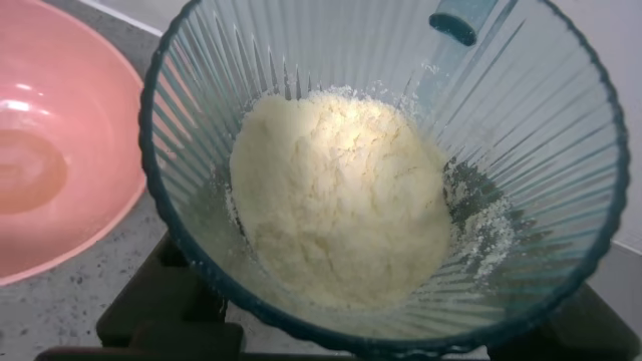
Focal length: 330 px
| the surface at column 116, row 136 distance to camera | 0.199 meters |
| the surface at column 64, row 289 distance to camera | 0.196 meters |
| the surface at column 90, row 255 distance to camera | 0.207 meters |
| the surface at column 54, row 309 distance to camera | 0.190 meters |
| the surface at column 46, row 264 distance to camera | 0.140 meters |
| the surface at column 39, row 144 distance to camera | 0.204 meters |
